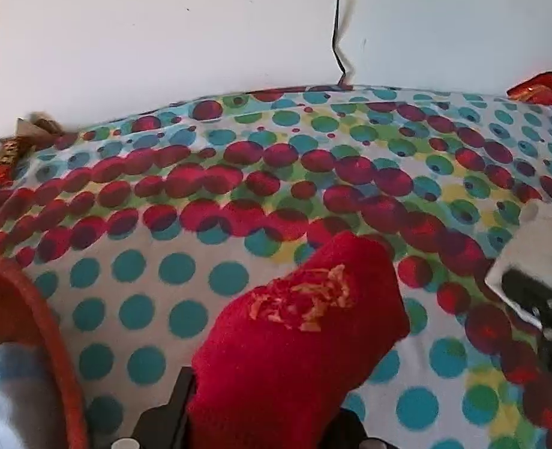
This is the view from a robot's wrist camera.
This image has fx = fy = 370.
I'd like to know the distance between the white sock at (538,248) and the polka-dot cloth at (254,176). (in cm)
19.8 centimetres

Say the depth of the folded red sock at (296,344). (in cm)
8.2 centimetres

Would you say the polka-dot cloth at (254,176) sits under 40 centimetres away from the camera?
Yep

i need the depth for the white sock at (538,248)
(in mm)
170 millimetres

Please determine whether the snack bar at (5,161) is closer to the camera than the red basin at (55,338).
Nope

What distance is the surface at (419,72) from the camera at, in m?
0.334 metres

